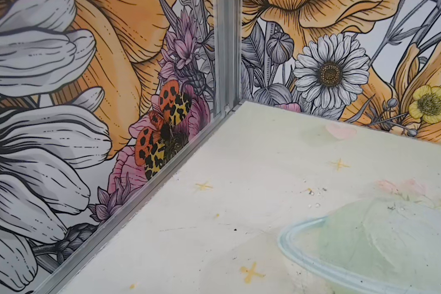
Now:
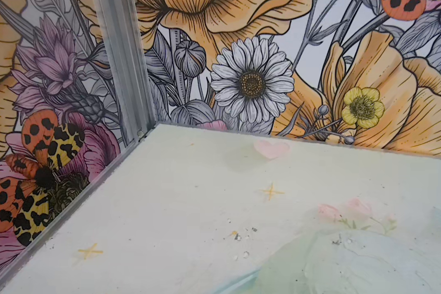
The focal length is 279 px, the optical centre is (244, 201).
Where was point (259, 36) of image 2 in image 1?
[344, 33]
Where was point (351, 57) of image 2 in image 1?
[426, 58]
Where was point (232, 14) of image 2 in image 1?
[323, 13]
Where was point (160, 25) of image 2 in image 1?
[260, 18]
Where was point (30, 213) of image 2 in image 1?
[154, 156]
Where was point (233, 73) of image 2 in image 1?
[315, 63]
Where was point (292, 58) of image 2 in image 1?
[370, 55]
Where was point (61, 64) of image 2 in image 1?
[187, 46]
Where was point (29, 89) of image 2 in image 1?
[168, 64]
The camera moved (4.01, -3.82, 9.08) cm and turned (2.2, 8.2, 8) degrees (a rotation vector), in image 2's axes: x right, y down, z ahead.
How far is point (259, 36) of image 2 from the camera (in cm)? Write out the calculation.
Same point in image 1: (344, 33)
Lens distortion: small, but non-square pixels can throw off triangulation
Depth by eye ≈ 39.7 cm
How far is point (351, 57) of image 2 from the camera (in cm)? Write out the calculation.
Same point in image 1: (426, 58)
Lens distortion: small, but non-square pixels can throw off triangulation
Depth by eye ≈ 38.4 cm
